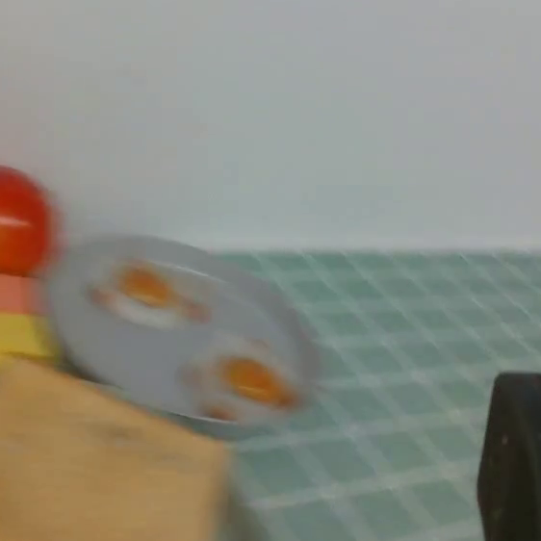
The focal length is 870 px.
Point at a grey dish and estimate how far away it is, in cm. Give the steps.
Pixel: (150, 350)
Edge pixels: (47, 276), (314, 387)
Size in the image = √((314 − 47)² + (387 − 276)²) = 289 px
Physical size ≈ 18.1 cm
Depth = focal length × physical size / size in the image = 870 × 18.1 / 289 = 54.5 cm
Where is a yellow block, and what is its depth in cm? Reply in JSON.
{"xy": [4, 334], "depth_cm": 45.2}
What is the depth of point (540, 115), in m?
0.765
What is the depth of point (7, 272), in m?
0.508
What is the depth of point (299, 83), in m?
0.623
